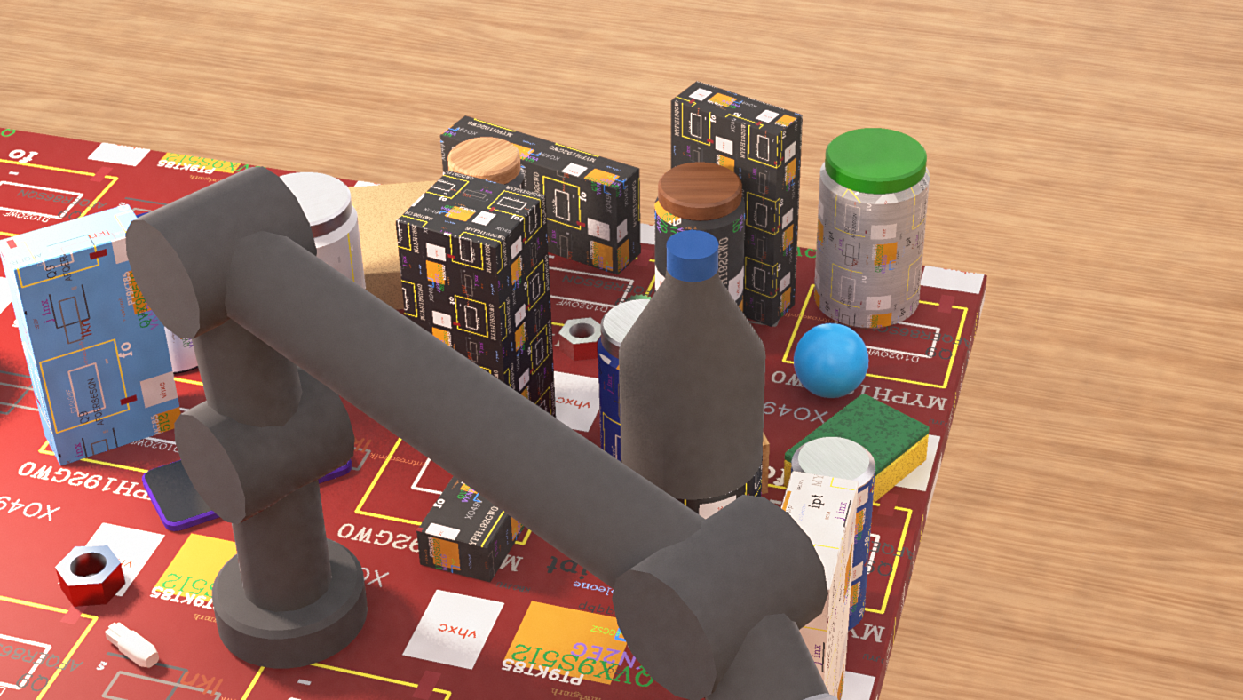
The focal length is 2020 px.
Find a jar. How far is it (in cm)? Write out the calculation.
Location: (871, 227)
Edges: (867, 329), (877, 128)
Apparent size = sqrt((877 - 867)**2 + (329 - 128)**2) = 201 px
Physical size ~ 15.9 cm
Distance from the camera = focal length * physical size / apparent size = 2020 * 15.9 / 201 = 159.8 cm
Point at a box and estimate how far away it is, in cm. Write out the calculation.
Location: (466, 534)
Edges: (428, 514), (501, 563)
Apparent size = sqrt((501 - 428)**2 + (563 - 514)**2) = 88 px
Physical size ~ 6.1 cm
Distance from the camera = focal length * physical size / apparent size = 2020 * 6.1 / 88 = 140.0 cm
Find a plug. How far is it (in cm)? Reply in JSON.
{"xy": [132, 645], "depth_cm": 133.1}
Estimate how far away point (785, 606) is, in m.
1.037
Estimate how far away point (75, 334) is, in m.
1.445
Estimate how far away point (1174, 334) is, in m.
3.091
